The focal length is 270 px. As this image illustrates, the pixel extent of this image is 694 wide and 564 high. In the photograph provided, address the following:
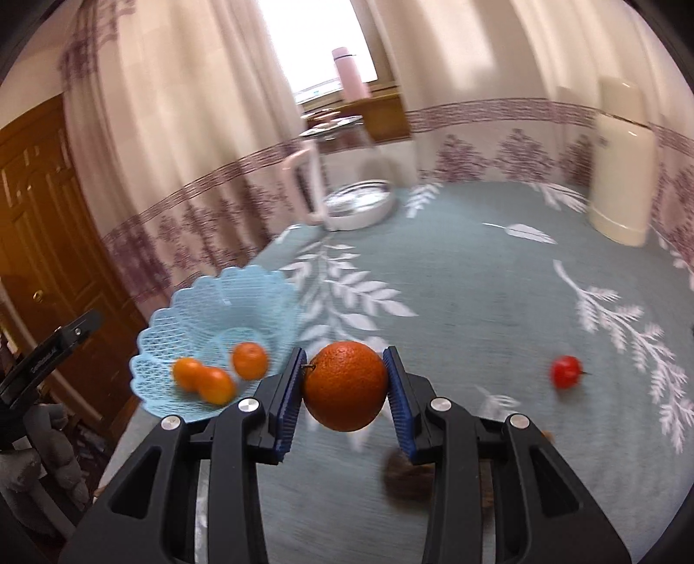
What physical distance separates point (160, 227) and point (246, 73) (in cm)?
84.7

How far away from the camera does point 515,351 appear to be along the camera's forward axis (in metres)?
0.194

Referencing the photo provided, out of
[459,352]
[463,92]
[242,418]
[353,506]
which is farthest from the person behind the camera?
[463,92]

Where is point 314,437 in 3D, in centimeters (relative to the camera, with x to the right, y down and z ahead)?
(-2.5, 12.3, 19.2)

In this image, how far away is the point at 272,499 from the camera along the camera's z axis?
0.491ft

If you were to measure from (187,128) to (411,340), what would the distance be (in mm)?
848

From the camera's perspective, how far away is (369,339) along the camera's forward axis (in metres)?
0.261

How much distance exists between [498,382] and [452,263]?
16.8 centimetres

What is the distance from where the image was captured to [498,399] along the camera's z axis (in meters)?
0.169

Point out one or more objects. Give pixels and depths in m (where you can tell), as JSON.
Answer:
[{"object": "red tomato", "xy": [565, 371], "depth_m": 0.142}, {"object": "cream thermos", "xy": [623, 174]}, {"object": "glass kettle", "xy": [347, 182]}, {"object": "dark round fruit", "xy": [408, 477], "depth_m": 0.145}, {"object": "light blue lattice basket", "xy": [195, 317], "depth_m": 0.317}]

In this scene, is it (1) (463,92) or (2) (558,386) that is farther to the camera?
(1) (463,92)

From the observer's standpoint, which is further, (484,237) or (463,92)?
(463,92)

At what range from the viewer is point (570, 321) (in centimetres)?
18.8

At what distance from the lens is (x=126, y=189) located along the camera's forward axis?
3.215 ft

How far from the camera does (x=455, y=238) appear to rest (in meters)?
0.347

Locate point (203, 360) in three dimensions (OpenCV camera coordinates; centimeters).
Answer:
(-17.3, 9.1, 28.6)

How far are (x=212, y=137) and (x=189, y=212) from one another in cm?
39.2

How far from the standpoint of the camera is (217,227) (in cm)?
80.9
